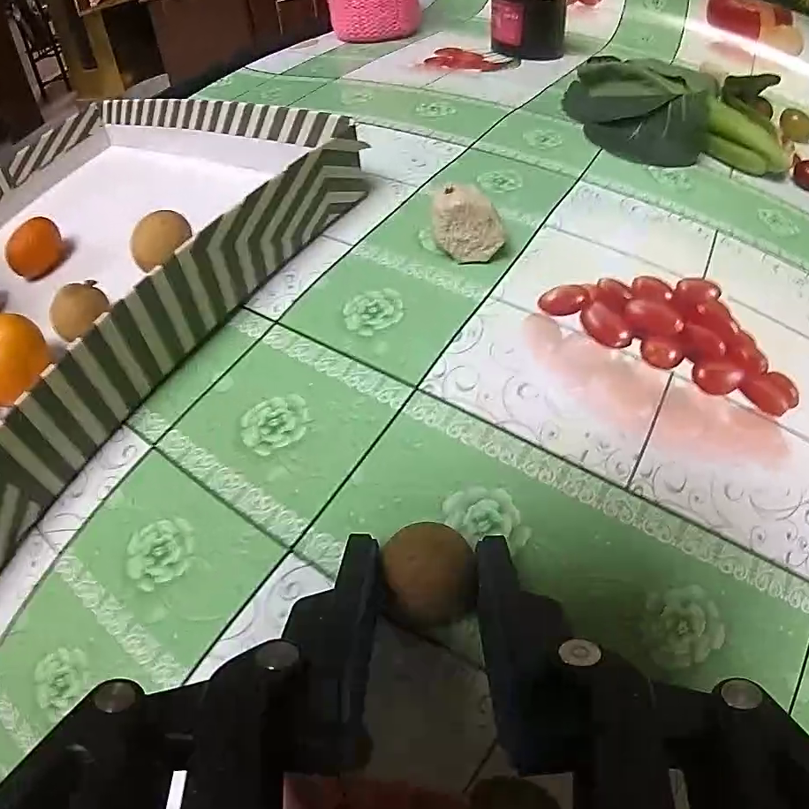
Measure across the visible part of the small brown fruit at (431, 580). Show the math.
Actual span ≈ 2.3 cm
Opposite edges: (420, 522), (440, 624)
Span in pixels = √((440 - 420)² + (624 - 522)²) = 104 px
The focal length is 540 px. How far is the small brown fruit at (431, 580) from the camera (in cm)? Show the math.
Distance from the camera = focal length × actual span / span in pixels = 540 × 2.3 / 104 = 11.9 cm
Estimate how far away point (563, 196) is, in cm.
22.1
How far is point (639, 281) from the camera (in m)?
0.186
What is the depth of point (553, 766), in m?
0.065
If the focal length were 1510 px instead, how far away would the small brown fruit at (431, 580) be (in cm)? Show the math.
Distance from the camera = focal length × actual span / span in pixels = 1510 × 2.3 / 104 = 33.4 cm
